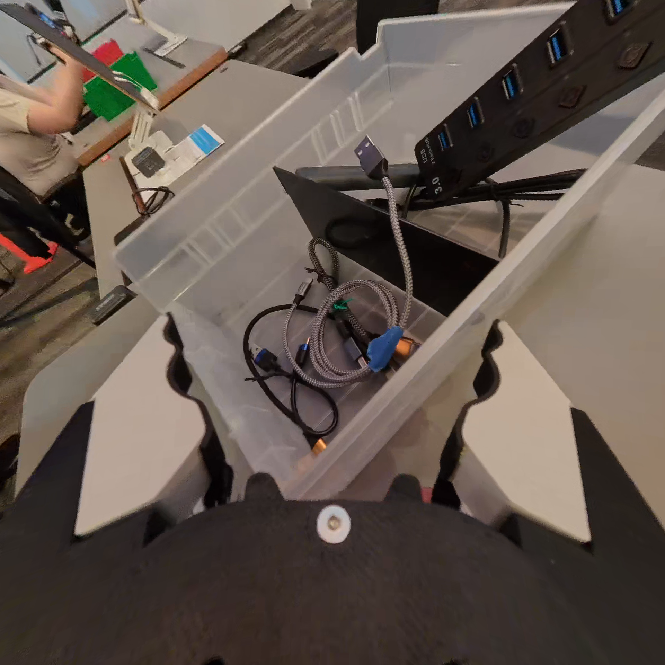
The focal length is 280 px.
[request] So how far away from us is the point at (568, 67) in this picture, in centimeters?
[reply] 12.2 cm
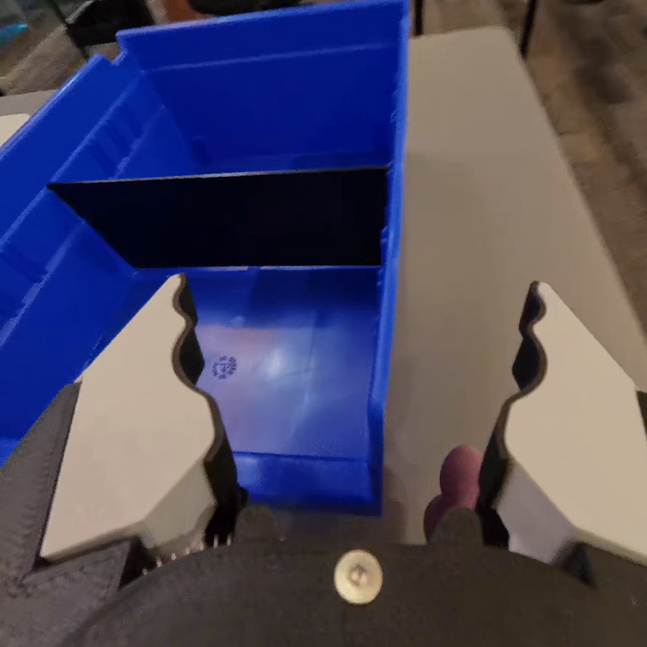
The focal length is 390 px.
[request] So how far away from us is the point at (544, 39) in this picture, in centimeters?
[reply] 186.3 cm
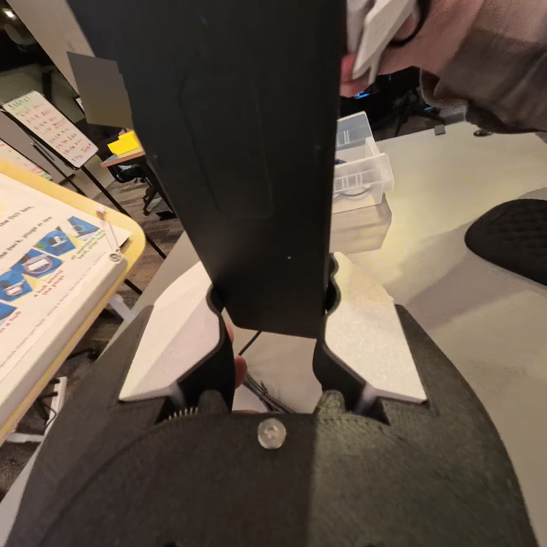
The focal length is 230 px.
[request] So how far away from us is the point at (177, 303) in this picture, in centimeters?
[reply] 8.9 cm
